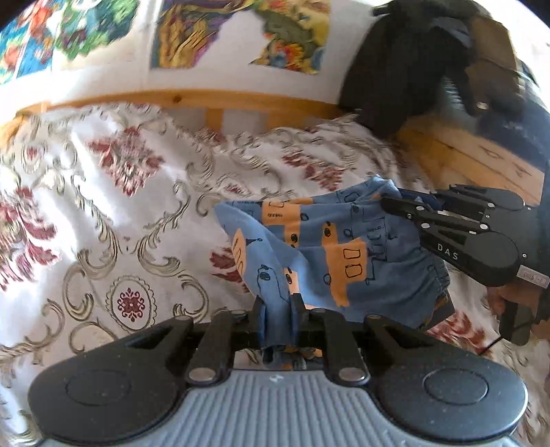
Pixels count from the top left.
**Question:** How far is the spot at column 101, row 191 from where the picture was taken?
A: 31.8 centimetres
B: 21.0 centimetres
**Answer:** A

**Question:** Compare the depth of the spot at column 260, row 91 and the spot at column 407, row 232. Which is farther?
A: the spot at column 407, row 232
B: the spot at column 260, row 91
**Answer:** B

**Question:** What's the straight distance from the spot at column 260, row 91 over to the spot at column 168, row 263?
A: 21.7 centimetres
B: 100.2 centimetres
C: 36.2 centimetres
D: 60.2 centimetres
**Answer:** D

